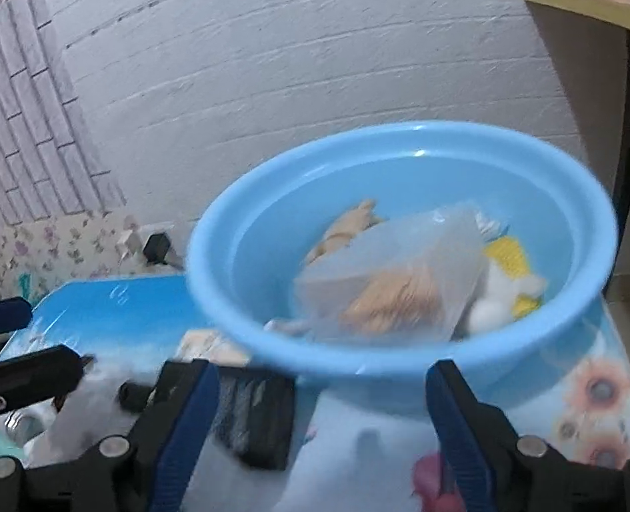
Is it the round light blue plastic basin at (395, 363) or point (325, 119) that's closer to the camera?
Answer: The round light blue plastic basin at (395, 363).
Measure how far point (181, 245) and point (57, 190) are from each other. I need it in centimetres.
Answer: 38.4 centimetres.
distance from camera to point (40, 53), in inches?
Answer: 26.6 inches.
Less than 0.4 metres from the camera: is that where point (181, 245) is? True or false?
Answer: False.
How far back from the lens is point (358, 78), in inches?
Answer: 25.9 inches.
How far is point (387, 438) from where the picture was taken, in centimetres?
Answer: 21.2 centimetres.
